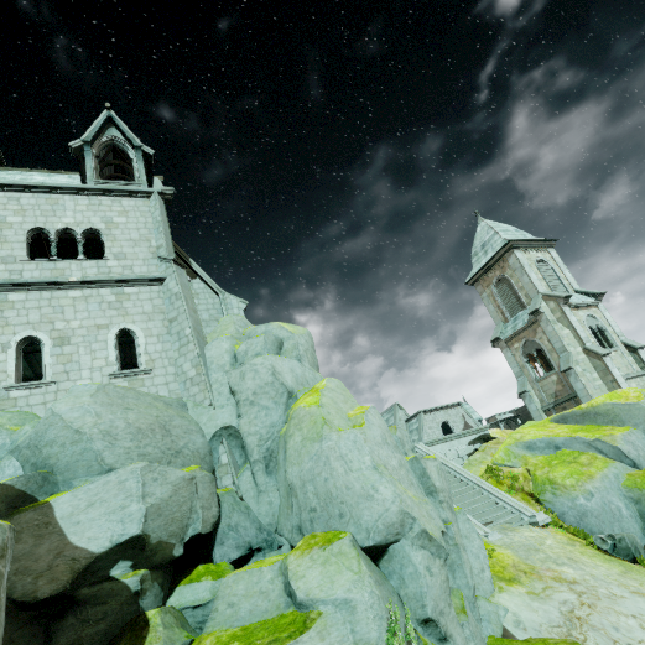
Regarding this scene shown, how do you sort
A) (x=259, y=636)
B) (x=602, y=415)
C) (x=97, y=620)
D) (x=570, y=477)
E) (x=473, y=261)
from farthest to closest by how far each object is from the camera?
1. (x=473, y=261)
2. (x=602, y=415)
3. (x=570, y=477)
4. (x=97, y=620)
5. (x=259, y=636)

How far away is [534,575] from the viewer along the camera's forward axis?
11797mm

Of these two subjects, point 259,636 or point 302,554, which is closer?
point 259,636

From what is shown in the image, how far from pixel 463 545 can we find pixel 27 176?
87.2 feet

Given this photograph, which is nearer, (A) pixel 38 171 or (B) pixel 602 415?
(B) pixel 602 415

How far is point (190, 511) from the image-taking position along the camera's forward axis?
9.89 m

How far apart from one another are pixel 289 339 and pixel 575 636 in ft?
39.7

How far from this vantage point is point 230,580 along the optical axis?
27.8 feet

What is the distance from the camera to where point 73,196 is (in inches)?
710

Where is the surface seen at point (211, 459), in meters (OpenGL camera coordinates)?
(-3.75, -4.65, -12.93)

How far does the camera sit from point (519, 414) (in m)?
35.3

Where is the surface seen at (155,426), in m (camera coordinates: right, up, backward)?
(-4.92, -3.09, -11.36)

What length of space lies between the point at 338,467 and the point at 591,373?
25.6 metres

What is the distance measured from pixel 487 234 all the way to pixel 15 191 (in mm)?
33562

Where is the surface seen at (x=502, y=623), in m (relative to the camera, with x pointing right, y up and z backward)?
(4.74, -7.97, -10.01)

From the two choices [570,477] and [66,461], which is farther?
[570,477]

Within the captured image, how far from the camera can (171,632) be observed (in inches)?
304

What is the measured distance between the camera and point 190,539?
9.96 metres

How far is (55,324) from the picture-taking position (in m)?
14.6

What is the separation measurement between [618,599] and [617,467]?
8.63 meters

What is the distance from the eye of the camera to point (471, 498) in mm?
17124

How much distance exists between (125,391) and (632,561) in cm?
1746

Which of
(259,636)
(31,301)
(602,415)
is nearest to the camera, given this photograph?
(259,636)
